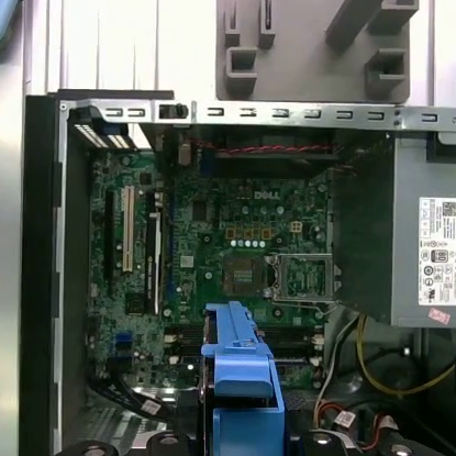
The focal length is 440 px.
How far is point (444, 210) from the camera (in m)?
0.312
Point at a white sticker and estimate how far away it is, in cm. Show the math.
Location: (447, 266)
Edges: (447, 198), (447, 304)
Span in the image = 304 - 198 = 106 px
Actual span: about 7.7 cm
Depth = focal length * actual span / span in the image = 440 * 7.7 / 106 = 32.0 cm
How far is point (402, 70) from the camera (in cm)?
43.1
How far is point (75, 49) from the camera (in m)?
0.470
